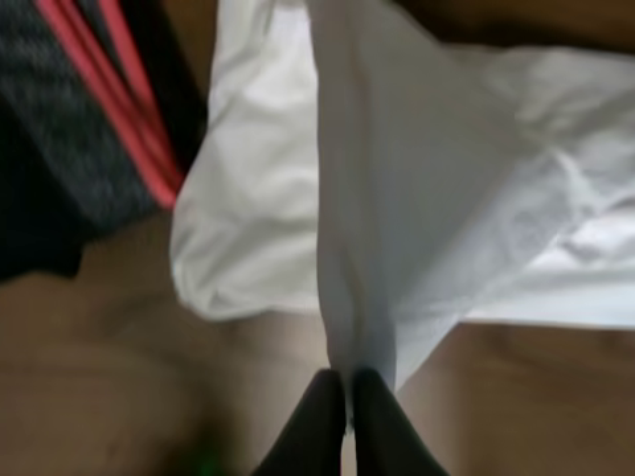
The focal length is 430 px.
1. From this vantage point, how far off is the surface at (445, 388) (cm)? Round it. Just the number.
34
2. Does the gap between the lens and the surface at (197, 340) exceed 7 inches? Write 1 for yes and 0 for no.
1
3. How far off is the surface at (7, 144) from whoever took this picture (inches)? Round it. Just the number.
9
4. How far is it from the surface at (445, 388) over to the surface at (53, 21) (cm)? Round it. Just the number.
35
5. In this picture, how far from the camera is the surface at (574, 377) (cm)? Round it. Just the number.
34
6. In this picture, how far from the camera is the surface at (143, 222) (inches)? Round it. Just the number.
12
